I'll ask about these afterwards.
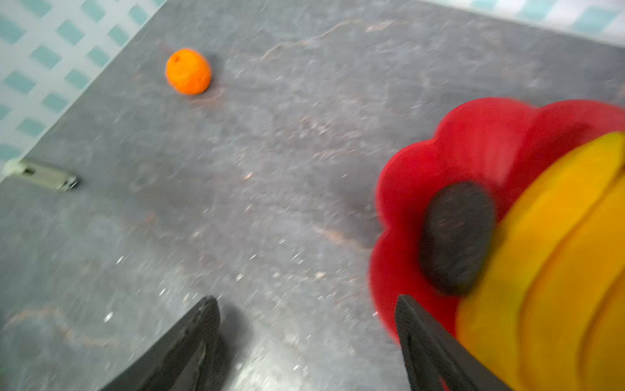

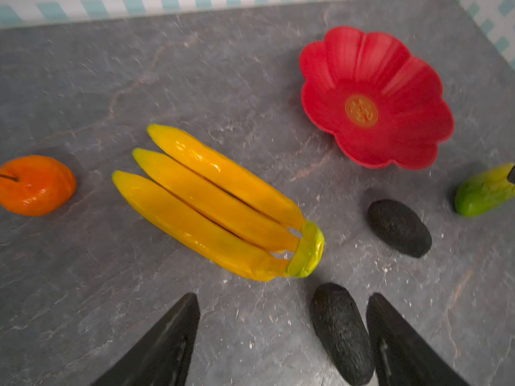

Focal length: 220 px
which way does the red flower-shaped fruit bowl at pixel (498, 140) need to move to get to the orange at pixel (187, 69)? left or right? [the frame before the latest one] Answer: Left
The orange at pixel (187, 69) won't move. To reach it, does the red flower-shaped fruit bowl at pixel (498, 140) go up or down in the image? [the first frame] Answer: Up
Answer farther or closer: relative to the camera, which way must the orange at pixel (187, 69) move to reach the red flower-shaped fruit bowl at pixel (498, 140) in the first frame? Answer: Closer
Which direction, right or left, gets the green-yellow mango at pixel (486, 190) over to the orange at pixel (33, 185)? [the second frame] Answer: Left
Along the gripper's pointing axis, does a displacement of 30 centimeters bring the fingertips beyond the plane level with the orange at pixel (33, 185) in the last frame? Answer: Yes
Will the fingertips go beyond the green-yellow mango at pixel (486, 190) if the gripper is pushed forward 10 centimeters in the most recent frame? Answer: No
